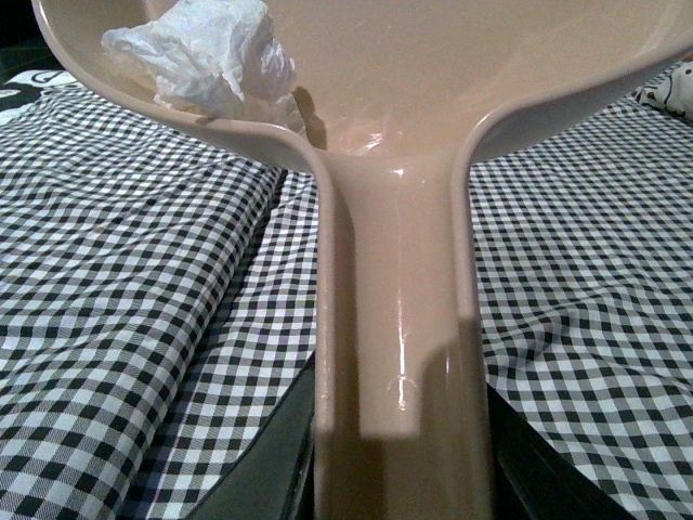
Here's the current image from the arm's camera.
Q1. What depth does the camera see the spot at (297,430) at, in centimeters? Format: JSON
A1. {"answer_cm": 7.3}

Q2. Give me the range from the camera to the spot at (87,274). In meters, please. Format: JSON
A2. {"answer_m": 0.422}

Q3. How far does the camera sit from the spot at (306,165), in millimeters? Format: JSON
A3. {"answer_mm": 100}

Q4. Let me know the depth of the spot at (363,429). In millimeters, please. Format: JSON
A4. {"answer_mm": 80}

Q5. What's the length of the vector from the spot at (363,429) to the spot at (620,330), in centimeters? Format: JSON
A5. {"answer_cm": 44.0}

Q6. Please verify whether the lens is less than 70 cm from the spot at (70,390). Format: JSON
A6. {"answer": true}

